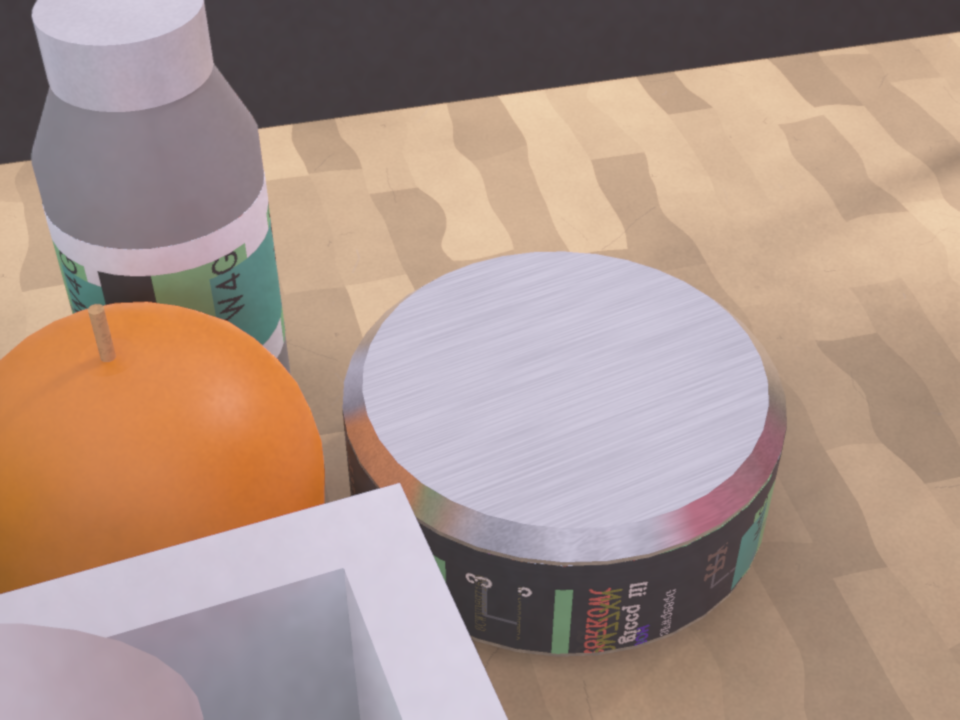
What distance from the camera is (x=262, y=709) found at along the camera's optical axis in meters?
0.172

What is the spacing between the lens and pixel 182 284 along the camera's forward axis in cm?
24.7

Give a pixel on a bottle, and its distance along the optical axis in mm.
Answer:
[153,166], 232 mm

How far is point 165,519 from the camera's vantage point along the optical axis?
0.200 meters

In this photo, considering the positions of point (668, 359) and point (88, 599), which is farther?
point (668, 359)

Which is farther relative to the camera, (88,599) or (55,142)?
(55,142)

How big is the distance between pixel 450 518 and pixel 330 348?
0.305ft

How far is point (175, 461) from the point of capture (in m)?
0.202

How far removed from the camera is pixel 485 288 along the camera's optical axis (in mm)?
264

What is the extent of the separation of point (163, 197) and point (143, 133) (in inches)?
0.47

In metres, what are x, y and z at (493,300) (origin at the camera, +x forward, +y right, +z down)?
(0.262, 0.003, -0.012)

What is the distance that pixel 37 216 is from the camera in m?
0.343

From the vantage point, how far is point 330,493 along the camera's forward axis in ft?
0.884

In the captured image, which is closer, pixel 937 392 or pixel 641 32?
pixel 937 392

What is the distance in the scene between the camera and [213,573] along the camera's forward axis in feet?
0.522

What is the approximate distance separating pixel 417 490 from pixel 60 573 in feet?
0.198

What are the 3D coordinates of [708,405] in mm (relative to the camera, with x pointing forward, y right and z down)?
(239, 42, 8)
